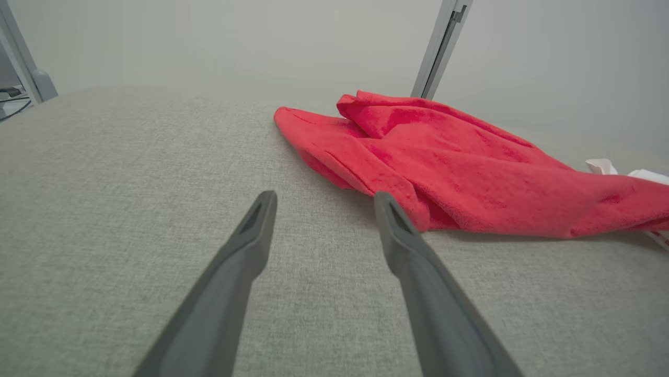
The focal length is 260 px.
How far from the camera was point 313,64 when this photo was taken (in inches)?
24.41

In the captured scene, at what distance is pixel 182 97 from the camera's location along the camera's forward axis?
31.8cm

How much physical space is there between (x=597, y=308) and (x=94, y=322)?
30.1 centimetres

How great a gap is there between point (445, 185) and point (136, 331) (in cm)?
19.9

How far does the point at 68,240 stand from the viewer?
15.1 cm

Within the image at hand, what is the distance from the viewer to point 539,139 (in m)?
0.356

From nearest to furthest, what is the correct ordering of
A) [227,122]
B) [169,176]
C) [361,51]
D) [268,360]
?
1. [268,360]
2. [169,176]
3. [227,122]
4. [361,51]

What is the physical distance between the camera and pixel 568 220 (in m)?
0.188

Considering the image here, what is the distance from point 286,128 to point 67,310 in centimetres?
19.8

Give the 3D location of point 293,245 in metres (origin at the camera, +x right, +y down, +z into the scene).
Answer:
(-0.026, 0.042, 0.168)

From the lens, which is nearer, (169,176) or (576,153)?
(169,176)

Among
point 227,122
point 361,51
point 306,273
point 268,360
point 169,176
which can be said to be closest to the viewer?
point 268,360

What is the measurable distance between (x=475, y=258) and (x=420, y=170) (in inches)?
2.85

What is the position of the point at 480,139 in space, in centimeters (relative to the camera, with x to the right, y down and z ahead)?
(14.1, -4.1, 24.3)

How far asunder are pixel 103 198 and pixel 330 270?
171 mm

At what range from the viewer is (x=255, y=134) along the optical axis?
0.874 ft

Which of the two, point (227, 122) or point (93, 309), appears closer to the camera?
point (93, 309)

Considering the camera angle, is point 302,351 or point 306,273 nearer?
point 302,351

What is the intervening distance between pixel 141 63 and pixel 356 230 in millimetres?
732

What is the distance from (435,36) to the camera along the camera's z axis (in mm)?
588

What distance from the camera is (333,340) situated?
13.1 centimetres

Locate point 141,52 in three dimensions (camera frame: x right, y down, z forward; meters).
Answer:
(-0.464, -0.314, 0.600)

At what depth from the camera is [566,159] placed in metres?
0.316
